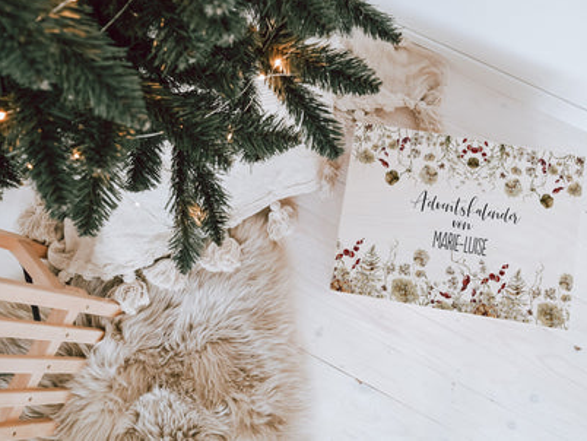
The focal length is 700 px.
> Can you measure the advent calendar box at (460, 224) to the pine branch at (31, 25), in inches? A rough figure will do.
32 inches
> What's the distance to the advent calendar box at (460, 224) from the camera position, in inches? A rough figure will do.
Somewhere near 48 inches.
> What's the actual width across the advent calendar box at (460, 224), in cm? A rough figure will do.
Something like 41 centimetres.
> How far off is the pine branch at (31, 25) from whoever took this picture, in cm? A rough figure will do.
The depth is 62 centimetres.
